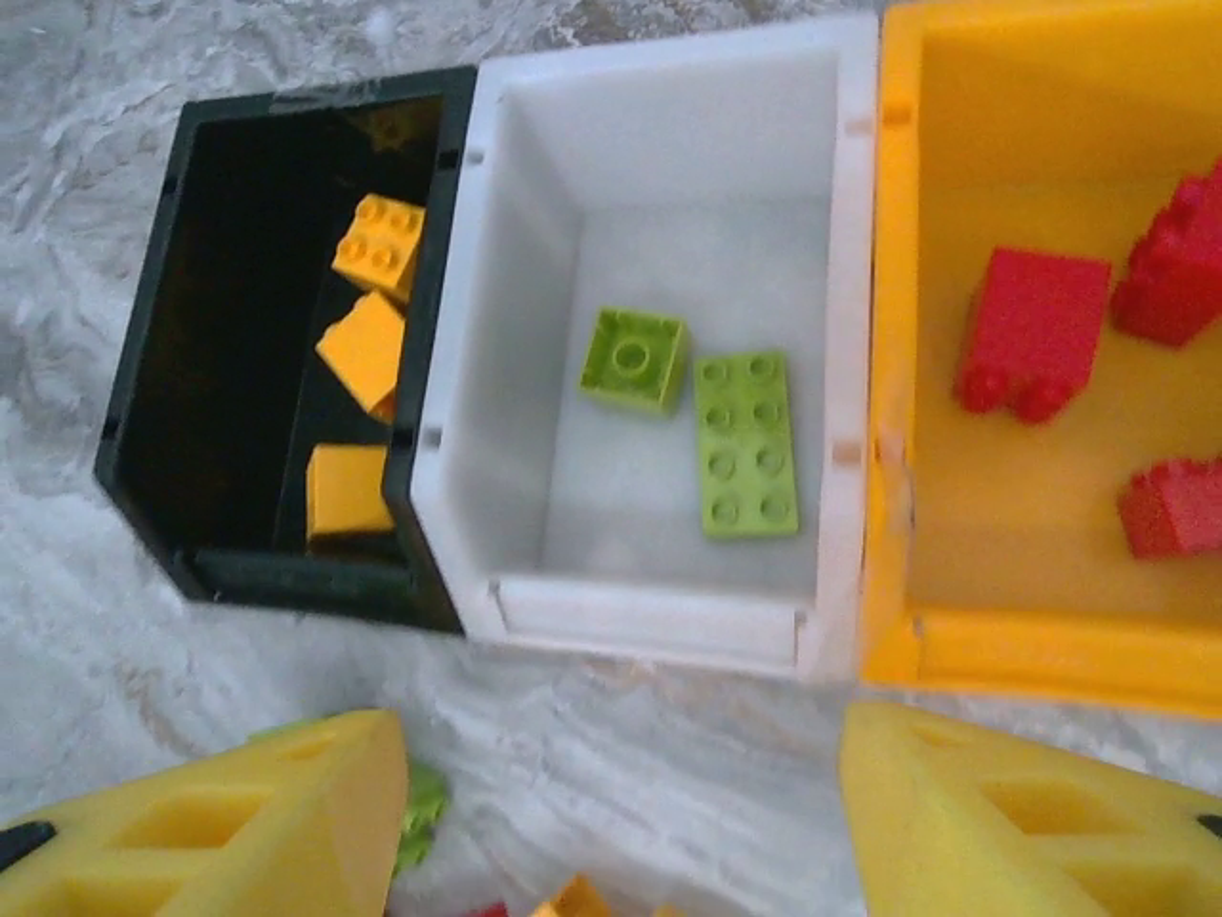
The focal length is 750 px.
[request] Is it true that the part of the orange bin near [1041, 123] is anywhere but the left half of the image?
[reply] yes
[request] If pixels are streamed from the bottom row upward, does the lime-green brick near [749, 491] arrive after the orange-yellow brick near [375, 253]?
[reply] no
